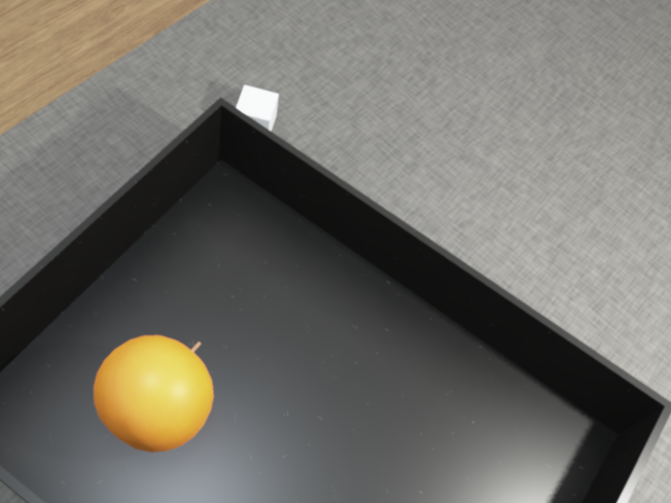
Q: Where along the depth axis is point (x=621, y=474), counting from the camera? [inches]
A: roughly 20.3 inches
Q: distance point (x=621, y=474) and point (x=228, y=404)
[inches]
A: roughly 10.9 inches
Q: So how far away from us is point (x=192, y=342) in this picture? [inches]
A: roughly 22.7 inches
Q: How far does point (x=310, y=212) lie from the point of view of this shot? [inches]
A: roughly 24.8 inches
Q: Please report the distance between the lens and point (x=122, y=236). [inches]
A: roughly 23.0 inches
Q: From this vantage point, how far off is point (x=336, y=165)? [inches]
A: roughly 26.6 inches
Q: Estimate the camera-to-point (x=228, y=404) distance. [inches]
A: roughly 21.9 inches
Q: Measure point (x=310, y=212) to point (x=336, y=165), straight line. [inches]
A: roughly 2.6 inches
